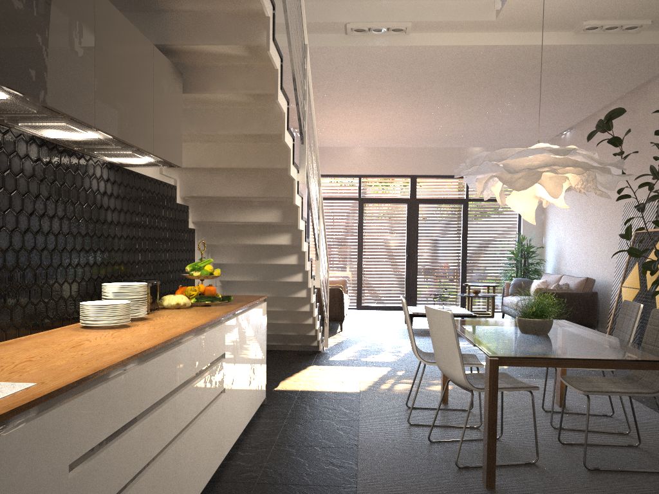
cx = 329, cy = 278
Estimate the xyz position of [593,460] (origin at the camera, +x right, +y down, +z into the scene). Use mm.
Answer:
(1602, 1106, 3463)

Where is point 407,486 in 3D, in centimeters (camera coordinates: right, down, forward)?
(42, 111, 303)

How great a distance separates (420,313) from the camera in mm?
9010

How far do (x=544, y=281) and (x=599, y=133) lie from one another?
2618mm

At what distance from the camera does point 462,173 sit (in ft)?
12.2

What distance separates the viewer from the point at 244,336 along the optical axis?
12.4 ft

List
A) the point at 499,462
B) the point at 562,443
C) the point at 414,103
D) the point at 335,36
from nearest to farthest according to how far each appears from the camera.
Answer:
the point at 499,462 → the point at 562,443 → the point at 335,36 → the point at 414,103

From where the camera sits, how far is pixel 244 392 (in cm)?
379

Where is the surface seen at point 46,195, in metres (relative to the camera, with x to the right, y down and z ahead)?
(-1.22, -0.36, 2.47)

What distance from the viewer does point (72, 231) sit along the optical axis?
8.82 feet

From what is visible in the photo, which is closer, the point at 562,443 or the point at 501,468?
the point at 501,468

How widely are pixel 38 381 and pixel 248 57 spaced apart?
88.2 inches

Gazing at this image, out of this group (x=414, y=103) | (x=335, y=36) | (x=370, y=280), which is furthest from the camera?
(x=370, y=280)

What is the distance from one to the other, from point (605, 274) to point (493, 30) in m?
4.68

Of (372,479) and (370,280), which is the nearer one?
(372,479)

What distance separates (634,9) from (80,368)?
5782 millimetres

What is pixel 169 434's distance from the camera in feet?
7.64

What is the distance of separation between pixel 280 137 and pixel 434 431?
7.40ft

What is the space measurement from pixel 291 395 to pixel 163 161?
2594mm

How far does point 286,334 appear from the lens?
6597 millimetres

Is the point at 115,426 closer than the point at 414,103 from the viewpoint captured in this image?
Yes

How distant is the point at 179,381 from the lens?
8.01ft

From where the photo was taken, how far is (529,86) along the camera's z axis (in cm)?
736
